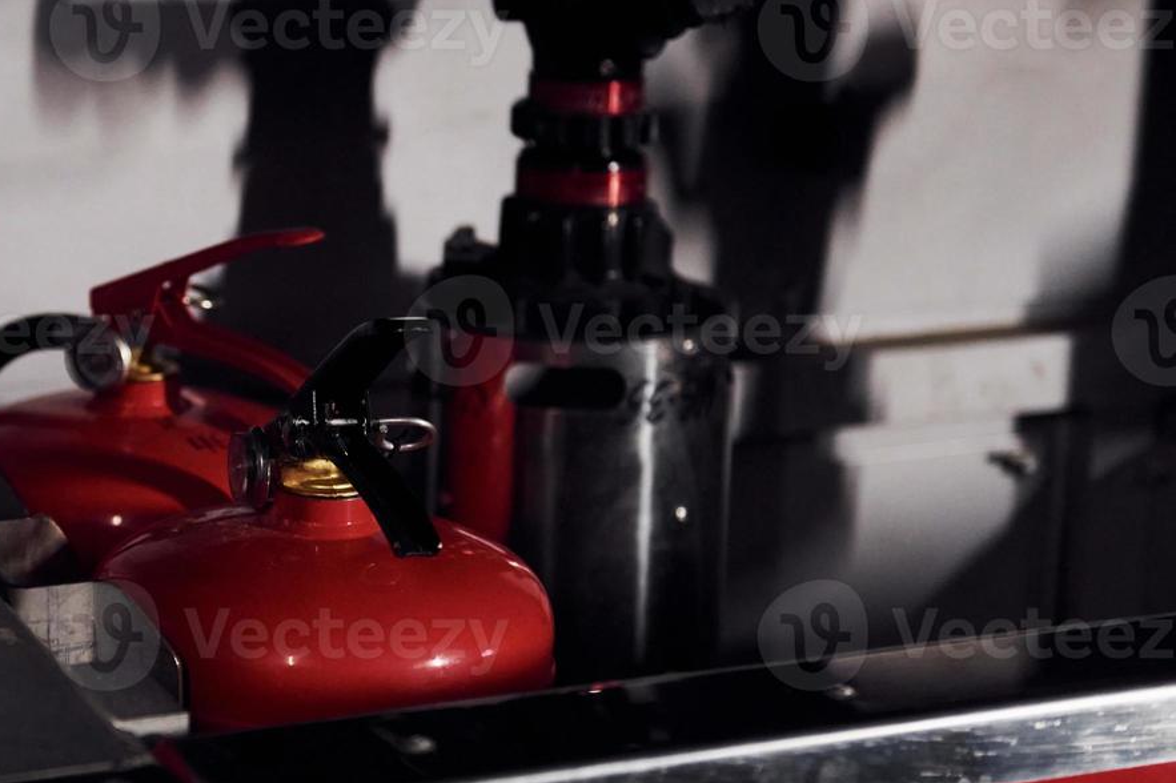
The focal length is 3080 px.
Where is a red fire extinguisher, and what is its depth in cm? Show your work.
Location: (334, 570)
Opposite edges: (159, 523), (550, 629)
Apparent span = √((550 − 159)² + (629 − 523)²) = 405 px
Physical span ≈ 13.5 cm
Distance = focal length × physical span / apparent span = 3080 × 13.5 / 405 = 102.7 cm
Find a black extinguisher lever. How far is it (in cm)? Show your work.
Location: (348, 433)
Opposite edges: (333, 349), (396, 557)
Apparent span = √((396 − 333)² + (557 − 349)²) = 217 px
Physical span ≈ 7.3 cm
Distance = focal length × physical span / apparent span = 3080 × 7.3 / 217 = 103.6 cm
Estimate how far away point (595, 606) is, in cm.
119.1
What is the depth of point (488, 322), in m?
1.204
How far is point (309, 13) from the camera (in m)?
1.398
